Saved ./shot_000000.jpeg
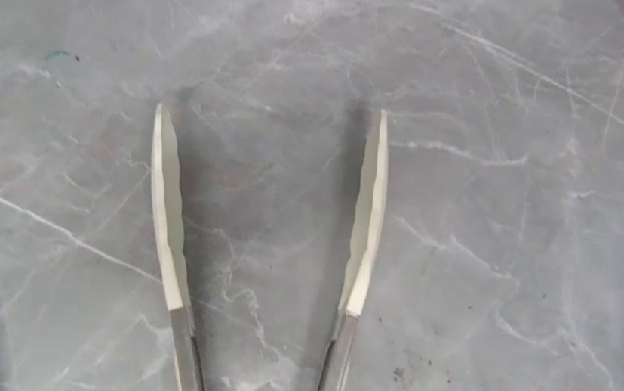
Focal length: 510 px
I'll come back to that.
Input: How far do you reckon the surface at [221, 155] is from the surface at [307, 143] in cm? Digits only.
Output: 4.5
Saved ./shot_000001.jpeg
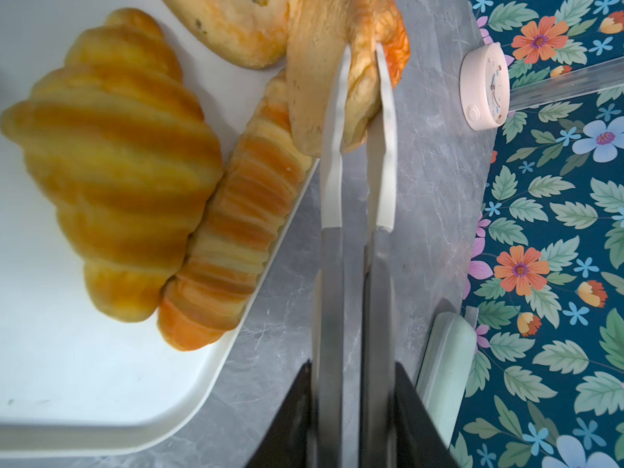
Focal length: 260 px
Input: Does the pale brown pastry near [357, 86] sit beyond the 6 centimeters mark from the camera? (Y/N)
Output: Y
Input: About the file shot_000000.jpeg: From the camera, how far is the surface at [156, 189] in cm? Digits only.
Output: 21.9
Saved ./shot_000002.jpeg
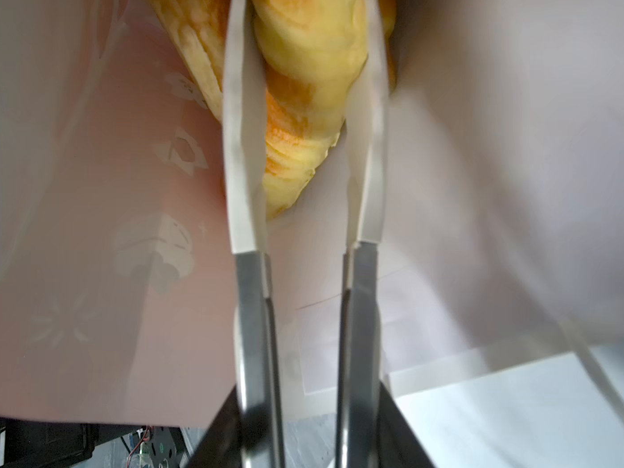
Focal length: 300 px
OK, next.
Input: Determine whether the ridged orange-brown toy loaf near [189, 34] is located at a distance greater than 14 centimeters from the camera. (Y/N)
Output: N
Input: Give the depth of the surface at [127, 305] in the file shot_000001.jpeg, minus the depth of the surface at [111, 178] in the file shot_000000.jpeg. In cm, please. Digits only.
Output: -9.8
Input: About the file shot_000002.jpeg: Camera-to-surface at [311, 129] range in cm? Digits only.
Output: 11.9
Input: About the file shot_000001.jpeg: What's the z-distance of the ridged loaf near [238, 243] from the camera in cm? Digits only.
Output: 17.3
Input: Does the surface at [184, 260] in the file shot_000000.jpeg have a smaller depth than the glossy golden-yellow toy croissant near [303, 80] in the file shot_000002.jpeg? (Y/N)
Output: N
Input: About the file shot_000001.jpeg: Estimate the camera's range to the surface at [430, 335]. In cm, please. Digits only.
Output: 37.1
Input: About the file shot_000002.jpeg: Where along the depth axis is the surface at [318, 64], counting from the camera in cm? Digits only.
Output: 9.4
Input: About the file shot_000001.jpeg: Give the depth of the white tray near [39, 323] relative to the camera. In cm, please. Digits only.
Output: 15.3
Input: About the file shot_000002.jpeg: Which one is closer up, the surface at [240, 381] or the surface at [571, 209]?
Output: surface at [240, 381]
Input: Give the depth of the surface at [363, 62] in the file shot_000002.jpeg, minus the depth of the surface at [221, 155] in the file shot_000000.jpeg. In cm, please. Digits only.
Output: -16.4
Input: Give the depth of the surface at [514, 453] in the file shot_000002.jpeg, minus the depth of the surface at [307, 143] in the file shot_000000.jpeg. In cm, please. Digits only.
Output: -13.0
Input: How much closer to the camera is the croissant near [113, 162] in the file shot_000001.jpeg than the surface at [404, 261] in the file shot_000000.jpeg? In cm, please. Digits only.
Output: 13.3
